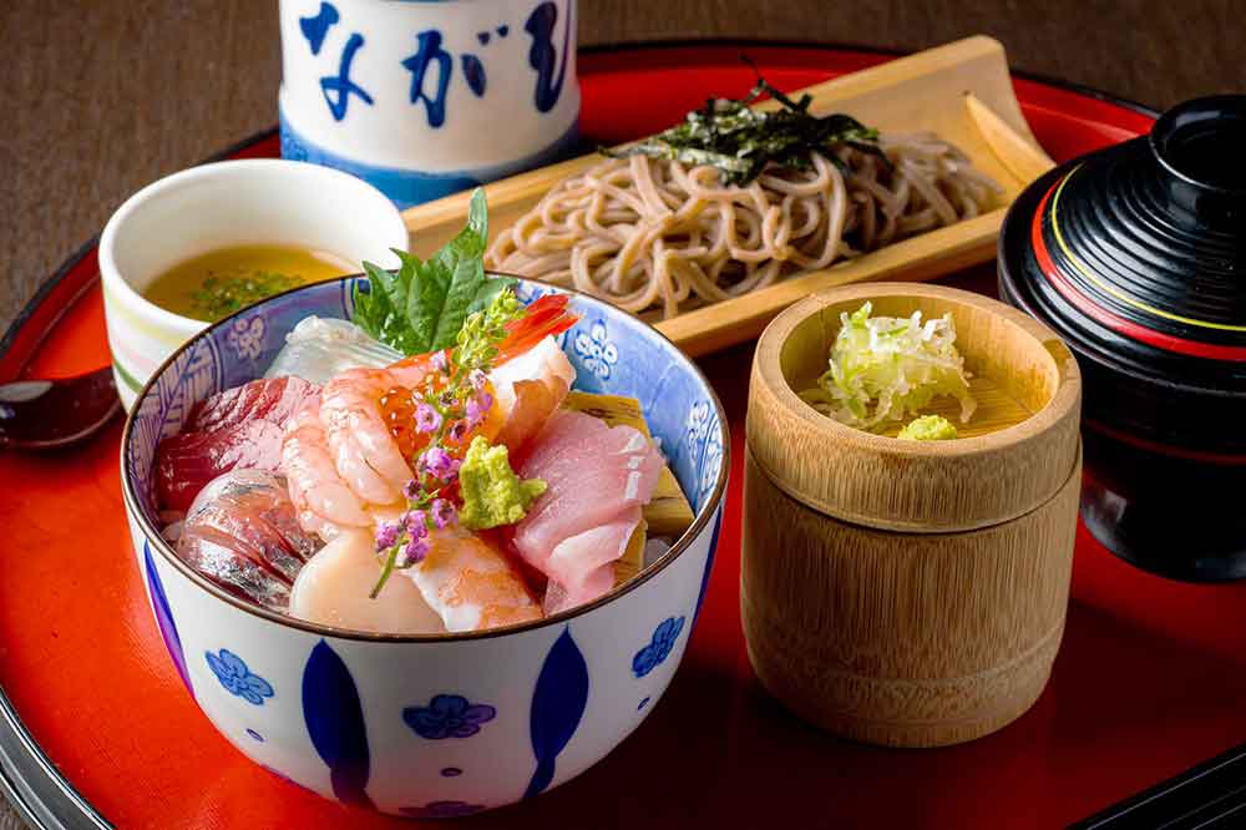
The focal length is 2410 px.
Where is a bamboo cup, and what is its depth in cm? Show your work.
Position in the image: (912, 530)
Opposite edges: (886, 743), (938, 287)
Size in the image = sqrt((938 - 886)**2 + (743 - 287)**2) = 459 px
Real size ~ 10.6 cm
Distance from the camera = focal length * real size / size in the image = 2410 * 10.6 / 459 = 55.7 cm
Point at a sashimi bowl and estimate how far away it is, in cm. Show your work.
Position in the image: (435, 681)
Opposite edges: (161, 631), (709, 571)
Size in the image = sqrt((709 - 161)**2 + (631 - 571)**2) = 551 px
Real size ~ 12.0 cm
Distance from the camera = focal length * real size / size in the image = 2410 * 12.0 / 551 = 52.5 cm
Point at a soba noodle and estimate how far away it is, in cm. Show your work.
Position in the image: (732, 227)
Opposite edges: (485, 261), (997, 186)
Size in the image = sqrt((997 - 485)**2 + (261 - 186)**2) = 517 px
Real size ~ 15.9 cm
Distance from the camera = focal length * real size / size in the image = 2410 * 15.9 / 517 = 74.1 cm
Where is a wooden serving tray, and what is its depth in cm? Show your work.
Position in the image: (877, 101)
Opposite edges: (414, 251), (1032, 136)
Size in the image = sqrt((1032 - 414)**2 + (251 - 136)**2) = 629 px
Real size ~ 20.5 cm
Distance from the camera = focal length * real size / size in the image = 2410 * 20.5 / 629 = 78.5 cm
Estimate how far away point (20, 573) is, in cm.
62.6
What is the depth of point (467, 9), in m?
0.72
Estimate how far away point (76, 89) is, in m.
0.96
